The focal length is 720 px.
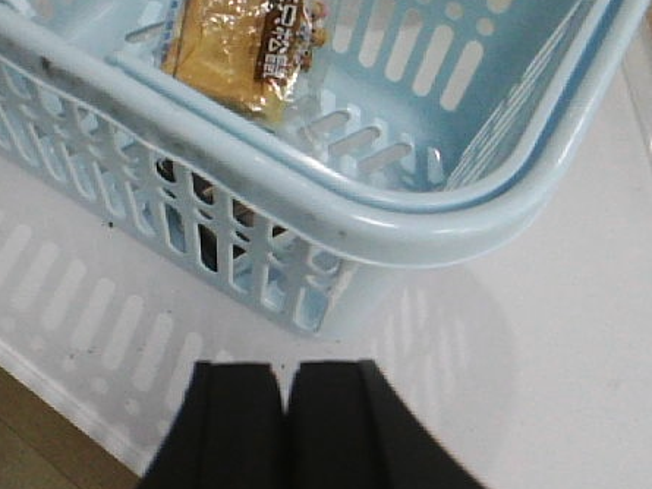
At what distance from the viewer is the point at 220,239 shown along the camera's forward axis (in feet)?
1.050

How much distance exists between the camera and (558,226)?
0.450 meters

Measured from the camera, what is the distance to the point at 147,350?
370 mm

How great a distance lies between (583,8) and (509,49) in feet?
0.314

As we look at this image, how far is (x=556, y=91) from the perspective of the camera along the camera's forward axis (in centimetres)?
24.6

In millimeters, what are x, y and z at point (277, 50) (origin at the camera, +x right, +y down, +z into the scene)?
(-27, -108, 396)

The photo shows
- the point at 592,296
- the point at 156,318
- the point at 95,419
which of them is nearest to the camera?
the point at 95,419

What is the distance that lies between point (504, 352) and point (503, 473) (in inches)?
2.54

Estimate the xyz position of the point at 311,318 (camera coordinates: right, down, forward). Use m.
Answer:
(-0.008, 0.038, 0.369)

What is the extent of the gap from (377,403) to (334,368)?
1.5cm

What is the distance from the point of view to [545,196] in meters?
0.228

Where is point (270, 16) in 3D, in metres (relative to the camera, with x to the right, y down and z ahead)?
(-0.031, -0.127, 0.398)

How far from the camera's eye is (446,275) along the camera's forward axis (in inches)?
16.56

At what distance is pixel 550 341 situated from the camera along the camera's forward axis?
1.349 ft

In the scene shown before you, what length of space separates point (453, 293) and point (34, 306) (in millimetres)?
229

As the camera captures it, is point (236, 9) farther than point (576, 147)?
Yes

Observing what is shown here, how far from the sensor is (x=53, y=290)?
1.237 feet

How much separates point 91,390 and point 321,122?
0.211 m

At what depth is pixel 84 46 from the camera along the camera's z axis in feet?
1.484

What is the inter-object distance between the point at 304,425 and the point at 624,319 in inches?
14.58

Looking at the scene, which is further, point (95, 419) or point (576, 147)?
point (95, 419)

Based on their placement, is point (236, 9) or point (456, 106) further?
point (456, 106)

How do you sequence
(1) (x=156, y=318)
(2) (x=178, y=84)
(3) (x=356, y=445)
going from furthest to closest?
(1) (x=156, y=318)
(2) (x=178, y=84)
(3) (x=356, y=445)
